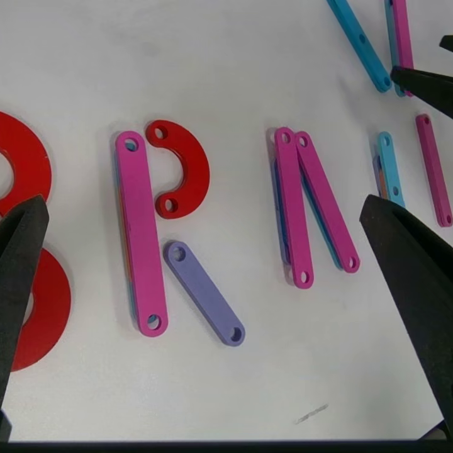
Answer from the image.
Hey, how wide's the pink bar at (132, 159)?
2.0 cm
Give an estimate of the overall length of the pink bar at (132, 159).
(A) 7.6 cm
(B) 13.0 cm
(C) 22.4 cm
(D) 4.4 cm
(B) 13.0 cm
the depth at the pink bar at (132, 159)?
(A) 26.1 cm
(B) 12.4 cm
(A) 26.1 cm
